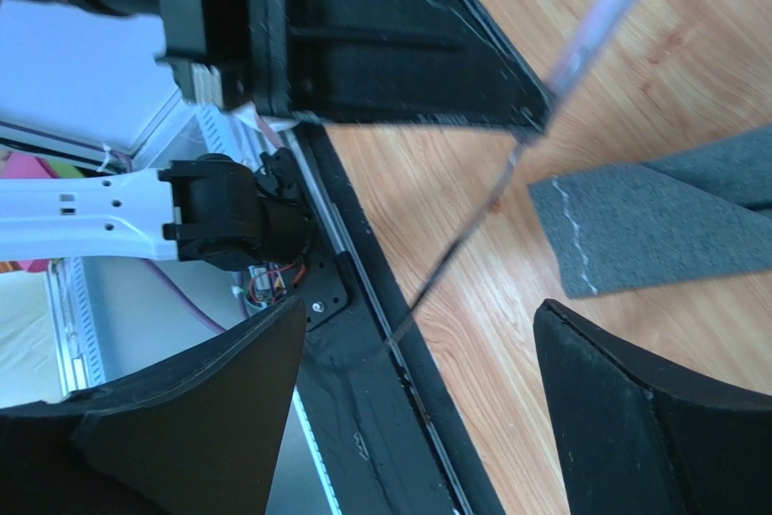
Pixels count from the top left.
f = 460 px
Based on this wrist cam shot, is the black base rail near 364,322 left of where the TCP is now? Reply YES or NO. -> YES
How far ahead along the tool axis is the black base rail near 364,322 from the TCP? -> 0.150 m
